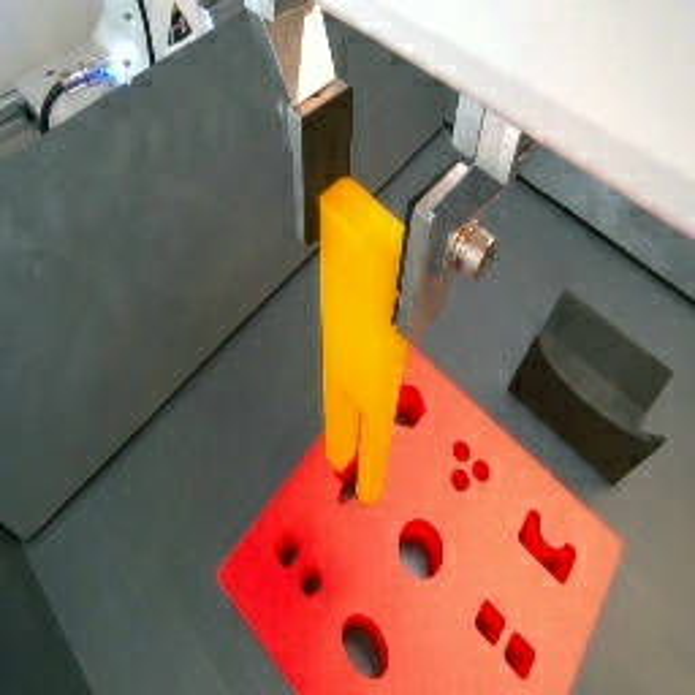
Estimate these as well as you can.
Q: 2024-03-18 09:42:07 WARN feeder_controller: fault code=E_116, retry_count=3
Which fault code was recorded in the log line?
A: The fault code recorded was E_116.
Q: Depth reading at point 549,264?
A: 52.6 centimeters.
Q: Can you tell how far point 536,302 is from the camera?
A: 50.1 centimeters.
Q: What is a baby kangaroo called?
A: A joey
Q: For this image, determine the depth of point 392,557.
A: 33.0 centimeters.
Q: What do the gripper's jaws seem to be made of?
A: Mostly metal
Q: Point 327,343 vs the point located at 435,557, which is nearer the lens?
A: Point 327,343.
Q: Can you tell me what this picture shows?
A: A metal gripper holds a yellow two-pronged piece over a red board with variously shaped holes, with a dark curved-cut block lying nearby on a grey surface.
